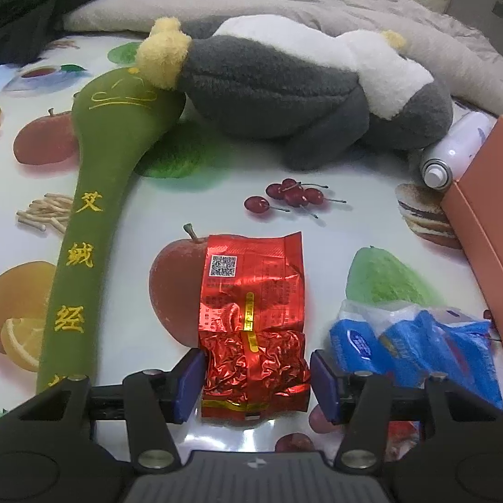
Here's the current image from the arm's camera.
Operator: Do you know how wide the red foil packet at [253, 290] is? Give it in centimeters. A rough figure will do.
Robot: 5 centimeters
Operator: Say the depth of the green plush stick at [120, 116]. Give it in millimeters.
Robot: 225 millimeters
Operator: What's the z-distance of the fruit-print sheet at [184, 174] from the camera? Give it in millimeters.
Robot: 264 millimeters
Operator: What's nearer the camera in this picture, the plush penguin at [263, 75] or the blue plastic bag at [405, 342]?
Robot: The blue plastic bag
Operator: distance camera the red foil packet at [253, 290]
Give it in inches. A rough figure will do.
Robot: 7 inches
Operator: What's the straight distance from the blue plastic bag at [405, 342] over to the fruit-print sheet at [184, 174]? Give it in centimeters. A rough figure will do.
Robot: 21 centimeters
